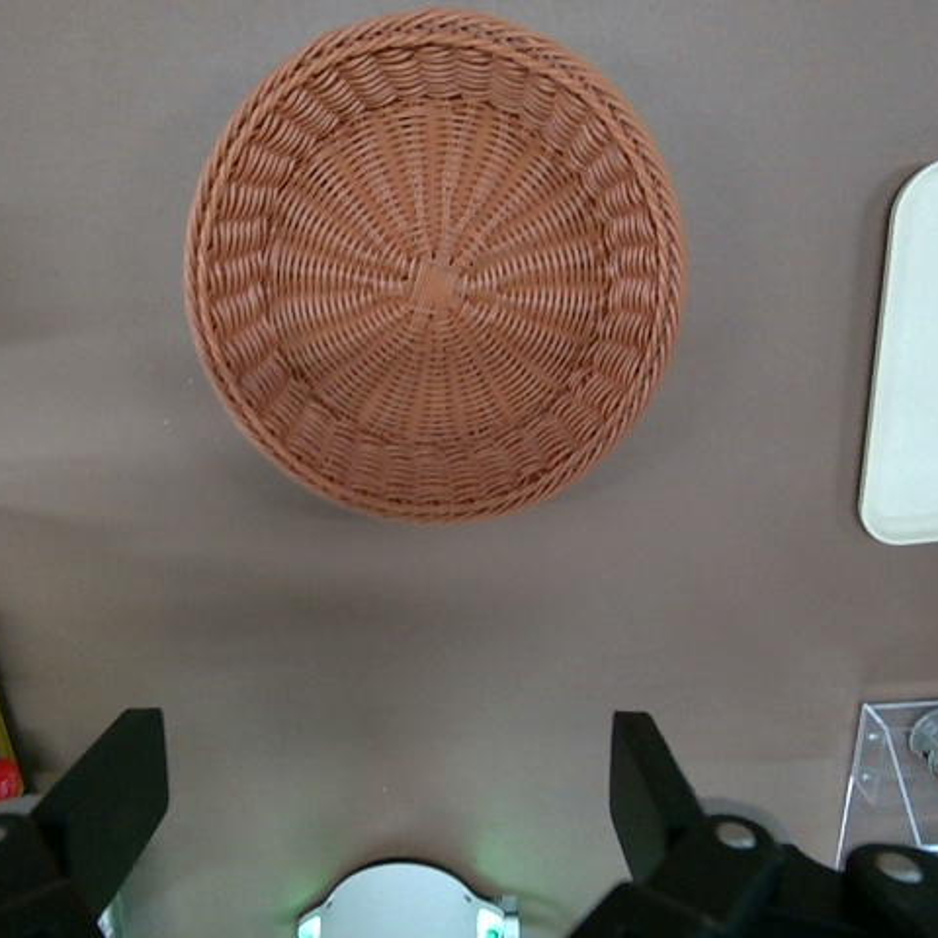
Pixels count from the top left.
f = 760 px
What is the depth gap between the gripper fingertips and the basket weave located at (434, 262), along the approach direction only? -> 34.4 cm
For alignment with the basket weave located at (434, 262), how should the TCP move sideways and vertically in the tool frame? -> right 0.4 cm / up 13.5 cm
